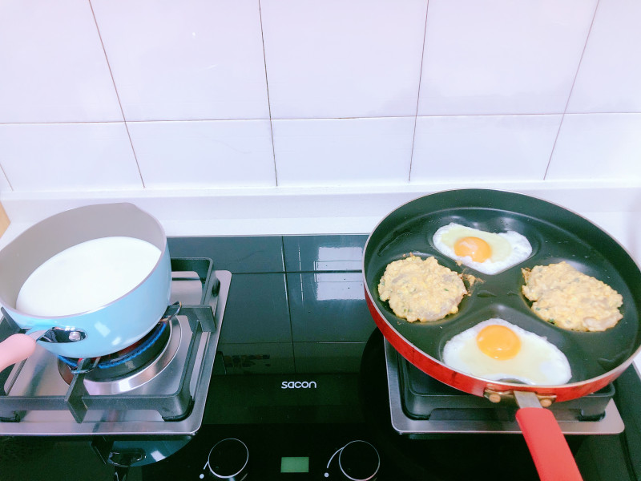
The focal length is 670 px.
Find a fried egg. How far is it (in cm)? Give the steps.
Position in the image: (505, 355)
Edge pixels: (446, 344), (570, 368)
Apparent size = √((570 - 446)² + (368 - 344)²) = 126 px
Actual size ≈ 10.8 cm
Distance = focal length × actual size / apparent size = 670 × 10.8 / 126 = 57.4 cm
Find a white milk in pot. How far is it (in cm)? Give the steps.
Position in the image: (86, 276)
Edge pixels: (16, 304), (159, 249)
Apparent size = √((159 - 16)² + (304 - 249)²) = 153 px
Actual size ≈ 13.3 cm
Distance = focal length × actual size / apparent size = 670 × 13.3 / 153 = 58.2 cm
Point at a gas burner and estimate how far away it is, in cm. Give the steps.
Position in the image: (128, 362)
Edge pixels: (67, 383), (179, 341)
Apparent size = √((179 - 67)² + (383 - 341)²) = 120 px
Actual size ≈ 10.7 cm
Distance = focal length × actual size / apparent size = 670 × 10.7 / 120 = 59.7 cm
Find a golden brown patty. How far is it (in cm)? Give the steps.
Position in the image: (571, 298)
Edge pixels: (523, 276), (621, 317)
Apparent size = √((621 - 523)² + (317 - 276)²) = 106 px
Actual size ≈ 9.6 cm
Distance = focal length × actual size / apparent size = 670 × 9.6 / 106 = 60.7 cm
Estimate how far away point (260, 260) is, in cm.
73.4
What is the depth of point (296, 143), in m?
0.724
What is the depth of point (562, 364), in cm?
56.9
